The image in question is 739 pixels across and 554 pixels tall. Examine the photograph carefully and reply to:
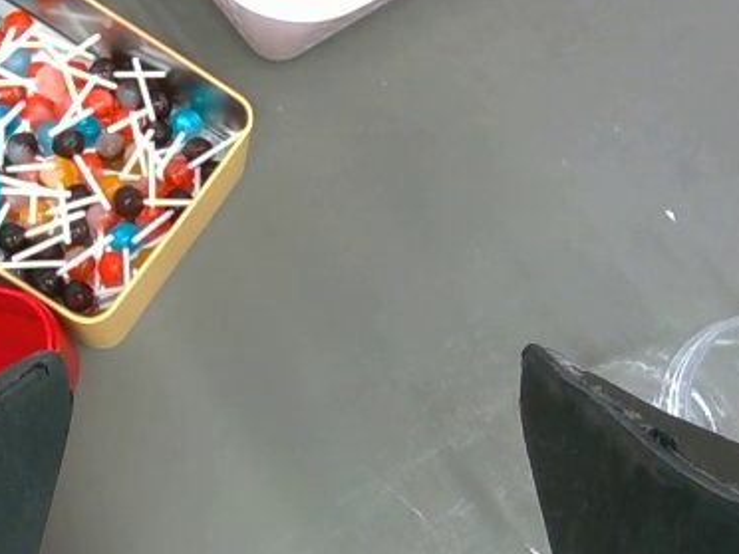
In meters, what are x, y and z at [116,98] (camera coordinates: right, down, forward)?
(-0.117, -0.083, 0.347)

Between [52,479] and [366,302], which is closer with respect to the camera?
[52,479]

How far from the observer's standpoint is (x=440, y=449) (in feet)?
1.139

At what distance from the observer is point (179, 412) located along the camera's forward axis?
1.072 ft

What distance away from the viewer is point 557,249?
0.388m

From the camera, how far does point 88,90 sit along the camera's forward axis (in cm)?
33.4

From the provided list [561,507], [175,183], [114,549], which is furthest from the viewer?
[175,183]

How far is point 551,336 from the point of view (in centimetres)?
37.4

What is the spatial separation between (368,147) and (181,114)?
0.092 meters

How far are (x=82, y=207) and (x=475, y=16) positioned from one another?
228 mm

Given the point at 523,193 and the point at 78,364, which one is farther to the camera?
the point at 523,193

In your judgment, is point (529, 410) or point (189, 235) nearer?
point (529, 410)

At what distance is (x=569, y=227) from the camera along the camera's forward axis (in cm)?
39.3

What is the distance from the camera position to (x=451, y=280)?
371 mm

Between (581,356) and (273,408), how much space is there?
0.481ft

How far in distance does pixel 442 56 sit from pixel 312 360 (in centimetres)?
17.3

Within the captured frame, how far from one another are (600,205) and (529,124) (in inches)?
2.14

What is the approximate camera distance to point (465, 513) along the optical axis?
1.123ft

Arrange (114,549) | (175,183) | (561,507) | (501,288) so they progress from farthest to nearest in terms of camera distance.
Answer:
(501,288)
(175,183)
(114,549)
(561,507)

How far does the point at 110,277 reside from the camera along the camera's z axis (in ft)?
1.057

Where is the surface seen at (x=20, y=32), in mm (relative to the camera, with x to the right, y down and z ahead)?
(-159, -112, 338)

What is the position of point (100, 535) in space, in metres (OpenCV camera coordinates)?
(-0.110, 0.105, 0.306)

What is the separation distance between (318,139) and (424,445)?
0.498ft
